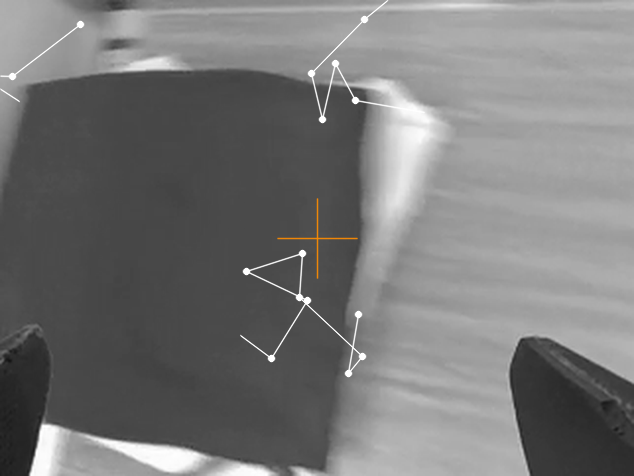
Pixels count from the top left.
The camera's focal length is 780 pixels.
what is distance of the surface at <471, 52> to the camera About 430 millimetres.
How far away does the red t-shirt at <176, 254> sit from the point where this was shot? Roughly 424 millimetres from the viewpoint.
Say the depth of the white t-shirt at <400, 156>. 423 millimetres or so.
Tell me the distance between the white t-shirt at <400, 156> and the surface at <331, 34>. 98 millimetres
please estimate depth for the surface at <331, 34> Looks like 469 millimetres.
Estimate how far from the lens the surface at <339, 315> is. Looks like 401 millimetres.
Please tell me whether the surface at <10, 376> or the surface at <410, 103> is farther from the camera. The surface at <410, 103>, it's more distant.
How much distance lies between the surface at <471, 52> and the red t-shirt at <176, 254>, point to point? Estimated: 197 millimetres.
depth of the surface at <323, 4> About 481 millimetres from the camera.
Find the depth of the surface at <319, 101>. Somewhere near 424 millimetres.
